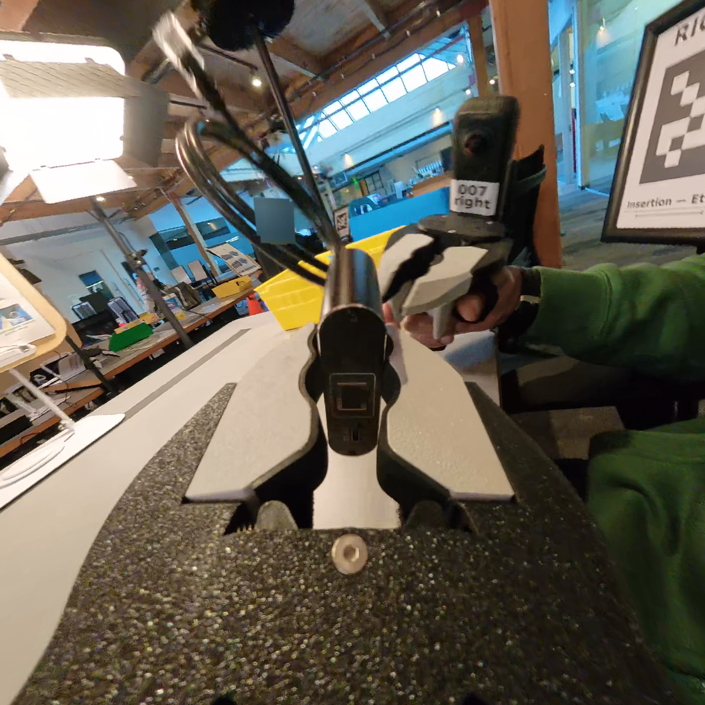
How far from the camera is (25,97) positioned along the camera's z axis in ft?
1.360

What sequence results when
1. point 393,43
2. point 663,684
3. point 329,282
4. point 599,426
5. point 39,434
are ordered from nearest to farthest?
point 663,684 < point 329,282 < point 599,426 < point 39,434 < point 393,43

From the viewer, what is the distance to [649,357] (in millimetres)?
256

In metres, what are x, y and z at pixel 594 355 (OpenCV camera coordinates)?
(0.224, 0.003, 0.274)

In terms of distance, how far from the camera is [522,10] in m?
1.143

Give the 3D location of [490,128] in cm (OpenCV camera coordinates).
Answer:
(9.7, -15.8, 20.9)

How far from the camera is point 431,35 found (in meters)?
4.595

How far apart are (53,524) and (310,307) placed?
44.1 centimetres

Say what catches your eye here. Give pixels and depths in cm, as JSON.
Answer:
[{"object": "counter", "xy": [49, 534], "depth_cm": 29.3}, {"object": "black switch", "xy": [351, 378], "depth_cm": 10.9}]

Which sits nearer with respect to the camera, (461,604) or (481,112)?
(461,604)

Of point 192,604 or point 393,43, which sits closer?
point 192,604

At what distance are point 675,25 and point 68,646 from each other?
0.793 meters

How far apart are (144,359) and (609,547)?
215.2 cm

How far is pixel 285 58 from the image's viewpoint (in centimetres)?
420.2

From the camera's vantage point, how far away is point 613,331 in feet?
0.831

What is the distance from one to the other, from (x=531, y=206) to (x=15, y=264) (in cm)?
225.0

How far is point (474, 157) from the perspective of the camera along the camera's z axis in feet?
0.750

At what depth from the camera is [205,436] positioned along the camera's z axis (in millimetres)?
75
